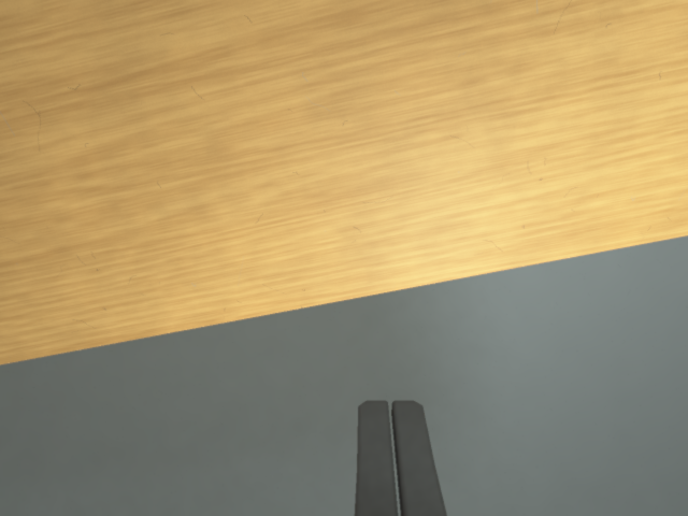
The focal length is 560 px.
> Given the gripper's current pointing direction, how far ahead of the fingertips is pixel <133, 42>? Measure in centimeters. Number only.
28.3
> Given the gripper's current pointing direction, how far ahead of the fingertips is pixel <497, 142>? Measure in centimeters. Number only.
29.2
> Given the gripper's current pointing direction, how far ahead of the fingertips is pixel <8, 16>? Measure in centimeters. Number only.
28.1
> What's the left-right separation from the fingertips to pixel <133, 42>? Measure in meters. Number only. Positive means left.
0.139
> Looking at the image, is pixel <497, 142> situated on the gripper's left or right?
right
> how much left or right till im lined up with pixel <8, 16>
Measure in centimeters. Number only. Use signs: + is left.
21.1
